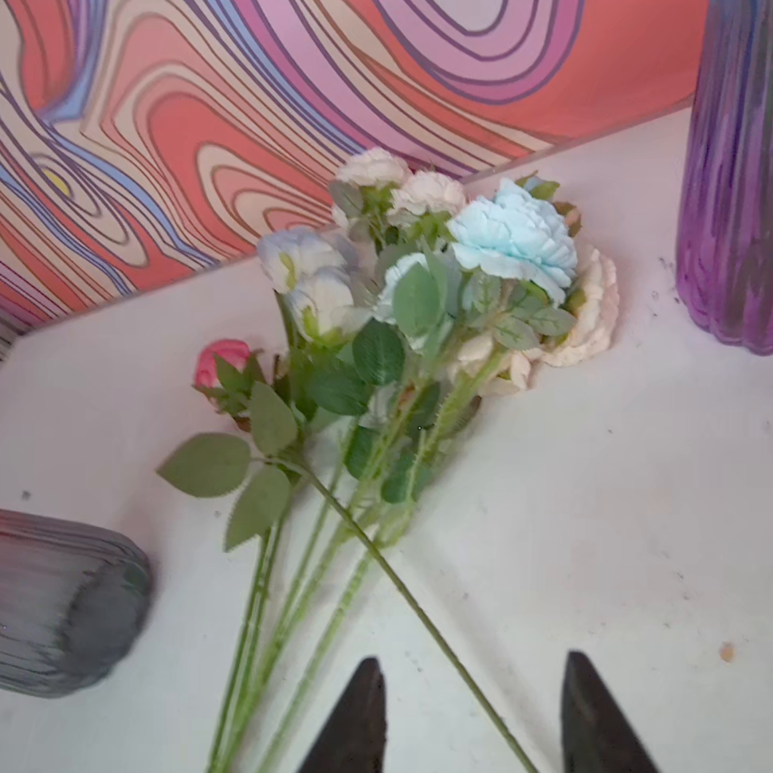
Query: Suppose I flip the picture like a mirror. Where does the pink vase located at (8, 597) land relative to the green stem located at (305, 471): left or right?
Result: right
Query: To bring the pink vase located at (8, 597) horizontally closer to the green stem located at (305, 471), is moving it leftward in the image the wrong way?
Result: yes
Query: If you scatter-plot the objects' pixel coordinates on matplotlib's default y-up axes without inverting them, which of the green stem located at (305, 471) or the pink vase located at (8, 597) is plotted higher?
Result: the pink vase
